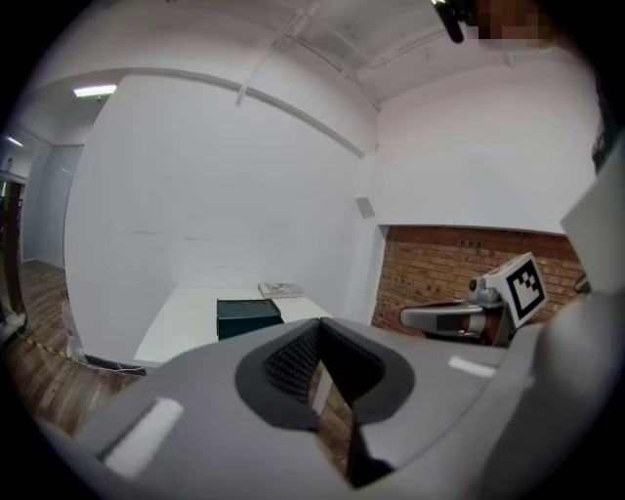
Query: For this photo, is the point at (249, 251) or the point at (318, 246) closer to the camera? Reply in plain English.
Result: The point at (249, 251) is the nearer one.
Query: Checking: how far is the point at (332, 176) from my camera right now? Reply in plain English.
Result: Somewhere near 1.158 metres.
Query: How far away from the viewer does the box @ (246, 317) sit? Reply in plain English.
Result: That's 0.461 metres.
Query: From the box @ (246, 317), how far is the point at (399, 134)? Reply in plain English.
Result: Around 1.959 metres, point to point.
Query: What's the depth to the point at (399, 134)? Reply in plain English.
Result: I'd estimate 1.168 metres.
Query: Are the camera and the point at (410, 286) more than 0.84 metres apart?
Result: Yes.
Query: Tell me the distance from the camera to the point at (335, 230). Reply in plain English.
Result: I'd estimate 1.238 metres.
